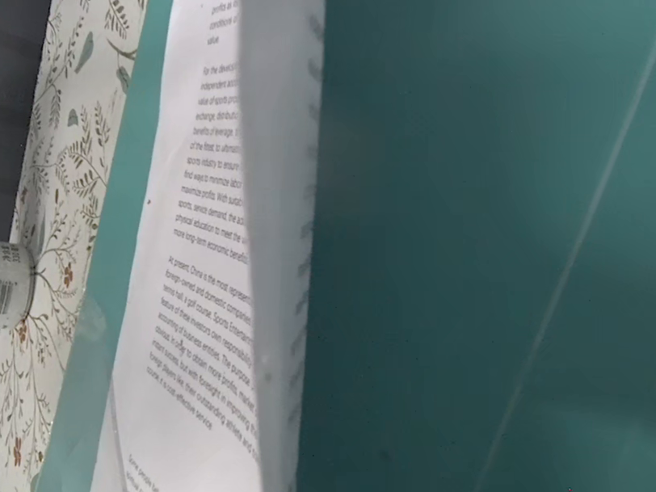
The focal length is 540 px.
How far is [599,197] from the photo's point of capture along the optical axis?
0.340 feet

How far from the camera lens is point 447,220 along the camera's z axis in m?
0.126

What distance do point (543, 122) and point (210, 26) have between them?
0.147 metres

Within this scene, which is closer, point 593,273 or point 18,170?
point 593,273

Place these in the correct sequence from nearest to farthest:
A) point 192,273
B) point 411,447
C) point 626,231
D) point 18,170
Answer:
point 626,231, point 411,447, point 192,273, point 18,170

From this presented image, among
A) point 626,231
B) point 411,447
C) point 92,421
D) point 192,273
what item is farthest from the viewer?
point 92,421

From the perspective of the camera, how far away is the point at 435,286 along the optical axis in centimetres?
12.6

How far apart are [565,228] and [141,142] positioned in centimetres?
20.3

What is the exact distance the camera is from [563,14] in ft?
0.376

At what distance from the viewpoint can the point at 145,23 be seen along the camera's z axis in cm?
27.1

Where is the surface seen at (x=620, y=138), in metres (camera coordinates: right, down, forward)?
(0.051, -0.018, 0.103)

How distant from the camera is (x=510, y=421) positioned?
0.356ft

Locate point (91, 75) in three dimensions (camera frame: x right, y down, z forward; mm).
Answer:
(-146, -97, 326)

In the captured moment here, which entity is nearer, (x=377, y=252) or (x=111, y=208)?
(x=377, y=252)

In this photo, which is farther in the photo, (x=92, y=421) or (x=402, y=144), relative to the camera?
(x=92, y=421)

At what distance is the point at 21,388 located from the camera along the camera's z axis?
0.350 meters

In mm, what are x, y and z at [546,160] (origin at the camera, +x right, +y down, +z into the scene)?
(42, -15, 112)

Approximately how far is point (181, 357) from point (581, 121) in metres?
0.150

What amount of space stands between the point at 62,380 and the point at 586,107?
0.951 feet

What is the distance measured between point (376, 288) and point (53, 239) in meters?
0.278

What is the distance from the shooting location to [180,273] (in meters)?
0.207

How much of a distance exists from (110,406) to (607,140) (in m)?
0.221

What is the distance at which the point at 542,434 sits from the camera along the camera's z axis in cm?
10.4
